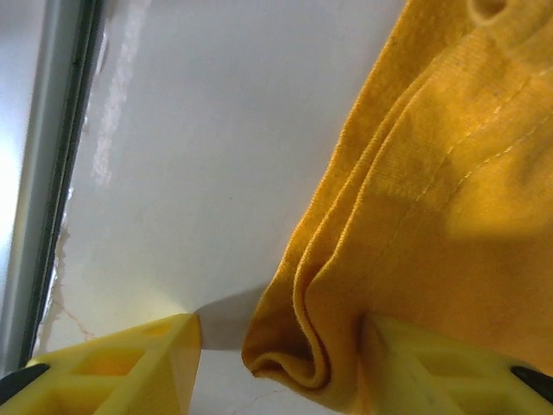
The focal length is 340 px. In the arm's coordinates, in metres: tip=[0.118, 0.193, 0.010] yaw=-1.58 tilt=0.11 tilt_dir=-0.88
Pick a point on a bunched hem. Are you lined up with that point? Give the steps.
Bunched hem: pixel (298, 346)
Going straight down, the gripper lands at: (279, 329)
Offset right in the image ≈ 0.004 m
Offset up in the image ≈ 0.001 m
Image right, in the arm's axes = (cos(yaw), sin(yaw)) = (cos(-1.58), sin(-1.58)) = (-0.009, -1.000)
Image up, in the arm's axes = (-sin(yaw), cos(yaw)) = (1.000, -0.009)
Move = offset right × image right + offset up × image up = 0.004 × (-0.009, -1.000) + 0.001 × (1.000, -0.009) = (0.001, -0.004) m
New position = tip + move = (0.118, 0.193) + (0.001, -0.004) = (0.119, 0.189) m
Distance to move = √(0.001² + (-0.004)²) = 0.004 m
Lined up (within 0.02 m)? 0.004 < 0.02, so yes
